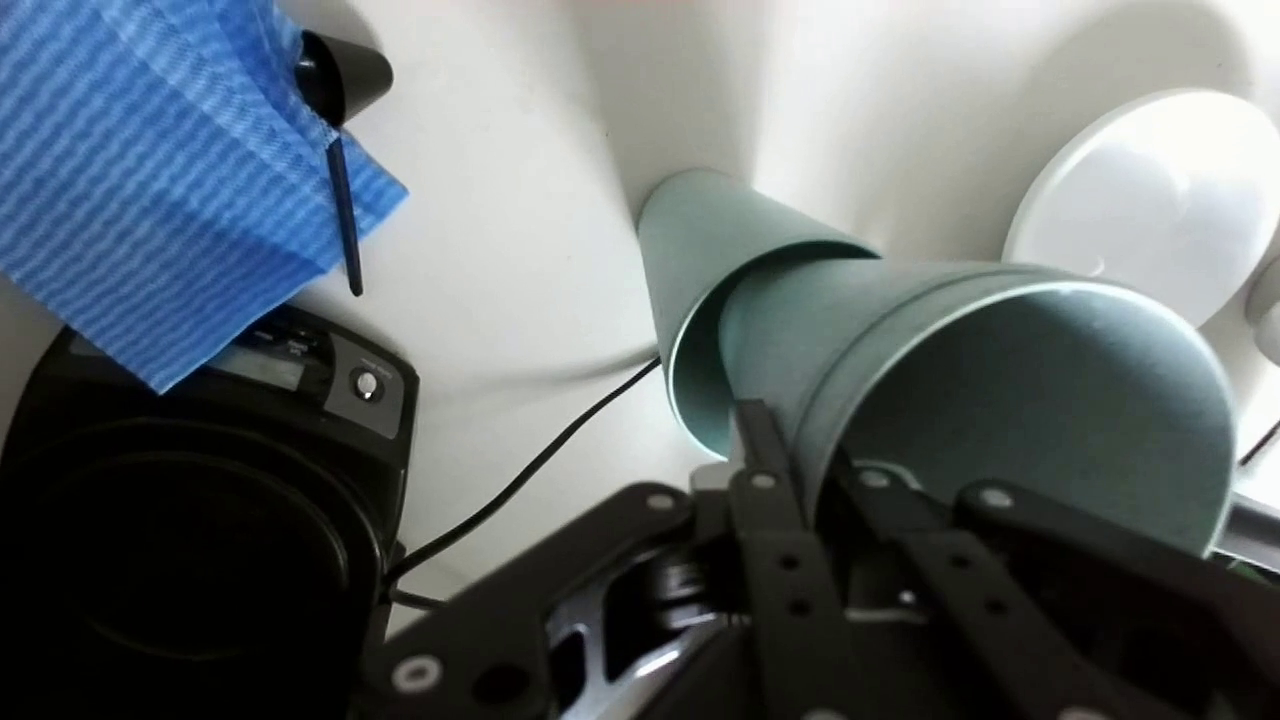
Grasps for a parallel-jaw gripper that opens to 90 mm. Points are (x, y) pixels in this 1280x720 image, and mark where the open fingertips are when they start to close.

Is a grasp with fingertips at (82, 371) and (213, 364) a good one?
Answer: No

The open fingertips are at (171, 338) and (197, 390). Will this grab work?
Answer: Yes

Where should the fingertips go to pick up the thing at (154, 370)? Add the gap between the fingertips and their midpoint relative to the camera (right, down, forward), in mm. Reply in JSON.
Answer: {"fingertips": [[157, 333], [175, 400]], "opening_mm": 31, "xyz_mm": [-194, 1, 298]}

